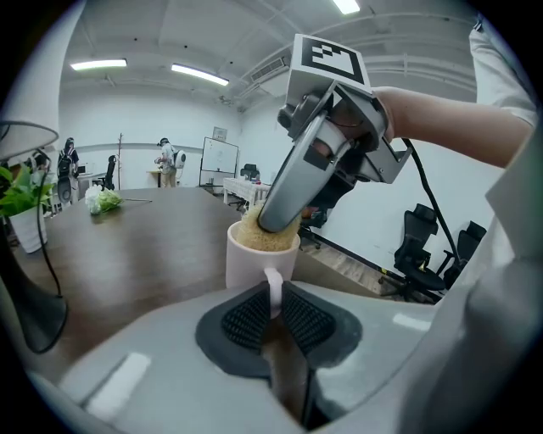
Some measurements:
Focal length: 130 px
Question: What is the true 3D distance from the point at (x=351, y=231) to the point at (x=191, y=174)?
Options: 2.67m | 4.17m
Answer: 4.17m

Question: Of the point at (x=252, y=164) and the point at (x=160, y=218), is the latter farther from the camera?
Options: No | Yes
Answer: No

Question: Nearer to camera: the point at (x=188, y=141), or the point at (x=351, y=231)?
Options: the point at (x=188, y=141) | the point at (x=351, y=231)
Answer: the point at (x=351, y=231)

Question: Q: distance between the point at (x=188, y=141) and the point at (x=252, y=164)?
Options: 3.64m | 1.97m
Answer: 1.97m

Question: Give an estimate of the distance between the point at (x=160, y=218) and the point at (x=369, y=269).
Options: 0.76m | 2.32m | 1.33m | 0.44m
Answer: 2.32m

Question: what depth is the point at (x=191, y=174) at
Options: 6.74m | 3.26m
Answer: 3.26m

